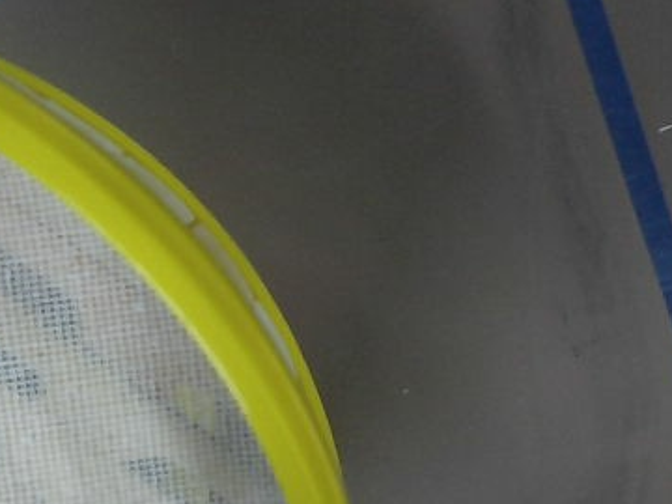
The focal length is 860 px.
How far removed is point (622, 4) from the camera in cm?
27.4

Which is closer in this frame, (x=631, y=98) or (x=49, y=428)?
(x=49, y=428)

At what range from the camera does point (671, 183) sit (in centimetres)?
27.6

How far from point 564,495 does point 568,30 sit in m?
0.145

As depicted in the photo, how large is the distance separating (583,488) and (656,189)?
97 millimetres

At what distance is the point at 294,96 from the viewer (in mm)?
270

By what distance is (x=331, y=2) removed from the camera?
27.0cm

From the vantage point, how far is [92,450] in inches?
5.79

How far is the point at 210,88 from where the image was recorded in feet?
0.882

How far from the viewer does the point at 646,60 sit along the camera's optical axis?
275 mm

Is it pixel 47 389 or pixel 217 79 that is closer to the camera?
pixel 47 389

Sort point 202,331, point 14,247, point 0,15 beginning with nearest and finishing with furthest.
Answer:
point 202,331 < point 14,247 < point 0,15

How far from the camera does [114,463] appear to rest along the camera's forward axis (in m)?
0.148

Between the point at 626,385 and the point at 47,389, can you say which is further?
the point at 626,385

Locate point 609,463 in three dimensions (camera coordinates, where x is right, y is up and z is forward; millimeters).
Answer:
(87, -68, 276)

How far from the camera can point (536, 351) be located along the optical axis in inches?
10.82

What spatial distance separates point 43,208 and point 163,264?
43 millimetres

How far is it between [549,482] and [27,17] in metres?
0.219

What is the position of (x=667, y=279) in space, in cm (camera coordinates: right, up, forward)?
(10.3, -0.9, 27.6)

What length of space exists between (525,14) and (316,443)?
0.194 metres

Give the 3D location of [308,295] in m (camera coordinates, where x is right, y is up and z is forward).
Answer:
(-0.009, -0.014, 0.271)

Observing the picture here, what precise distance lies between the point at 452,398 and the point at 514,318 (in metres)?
0.032

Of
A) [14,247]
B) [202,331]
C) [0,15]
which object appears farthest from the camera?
[0,15]
